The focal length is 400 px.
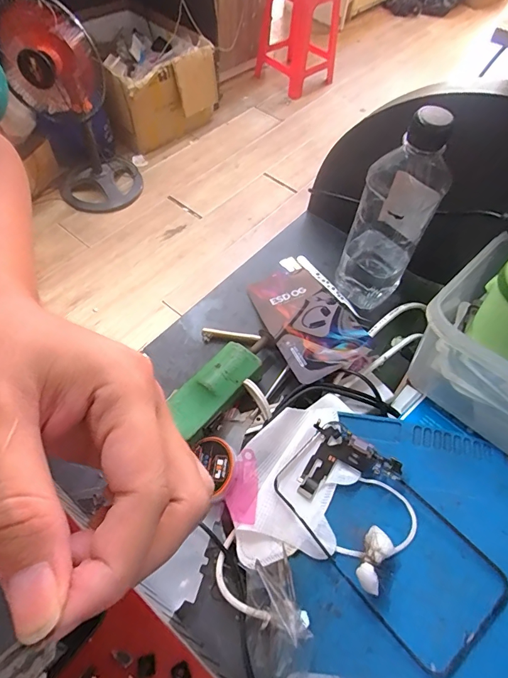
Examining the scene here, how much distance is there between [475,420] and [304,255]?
10.19 inches

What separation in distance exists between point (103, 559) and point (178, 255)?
152.2 centimetres

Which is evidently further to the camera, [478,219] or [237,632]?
[478,219]

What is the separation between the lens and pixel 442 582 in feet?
0.82

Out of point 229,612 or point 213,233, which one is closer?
point 229,612

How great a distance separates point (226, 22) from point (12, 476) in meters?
2.40

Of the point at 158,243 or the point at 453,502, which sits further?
the point at 158,243

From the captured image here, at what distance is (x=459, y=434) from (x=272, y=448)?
0.14m

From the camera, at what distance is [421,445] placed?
296mm

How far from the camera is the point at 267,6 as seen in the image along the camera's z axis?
215.3 cm

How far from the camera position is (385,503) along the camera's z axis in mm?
284

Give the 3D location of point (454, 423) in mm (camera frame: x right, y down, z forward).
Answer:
(152, 64, 306)

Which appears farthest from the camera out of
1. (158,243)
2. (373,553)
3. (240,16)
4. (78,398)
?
(240,16)

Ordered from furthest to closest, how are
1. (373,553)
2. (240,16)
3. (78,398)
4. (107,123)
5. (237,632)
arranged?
(240,16) > (107,123) > (237,632) > (373,553) > (78,398)

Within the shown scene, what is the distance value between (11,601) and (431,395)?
11.37 inches

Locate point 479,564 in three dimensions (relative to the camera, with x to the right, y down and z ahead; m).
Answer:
(0.138, 0.138, 0.247)

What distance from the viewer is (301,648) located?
26.2 cm

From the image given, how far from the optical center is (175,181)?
1.71 m

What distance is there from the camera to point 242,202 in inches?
68.39

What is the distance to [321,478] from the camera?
0.30m

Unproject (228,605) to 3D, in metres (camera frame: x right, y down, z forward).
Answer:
(-0.018, 0.192, 0.291)

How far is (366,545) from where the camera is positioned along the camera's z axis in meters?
0.26

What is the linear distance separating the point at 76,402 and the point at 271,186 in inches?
68.44
